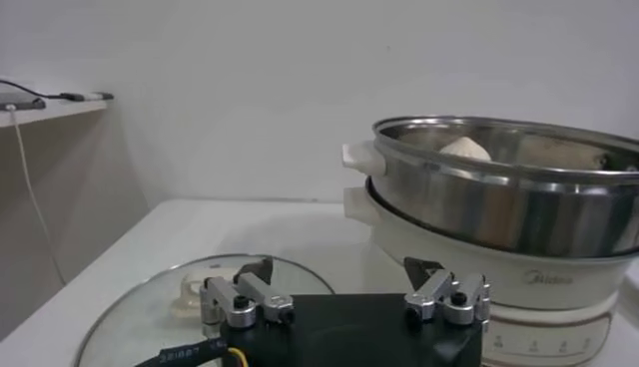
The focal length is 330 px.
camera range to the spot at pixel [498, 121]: 48.2 centimeters.
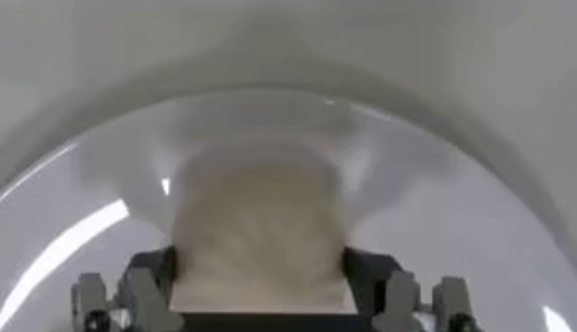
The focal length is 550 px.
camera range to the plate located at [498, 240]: 25.2 centimeters.
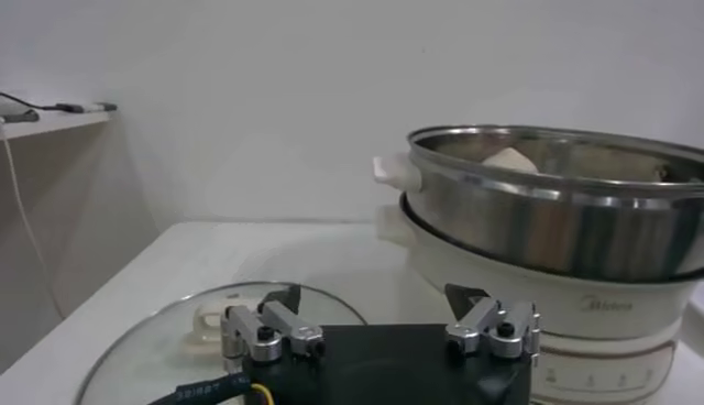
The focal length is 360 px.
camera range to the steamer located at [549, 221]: 25.8 centimeters.
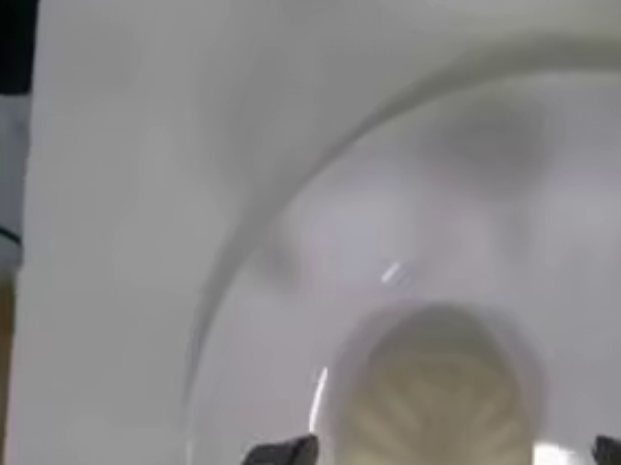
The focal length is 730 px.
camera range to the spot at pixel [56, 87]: 30.9 centimeters.
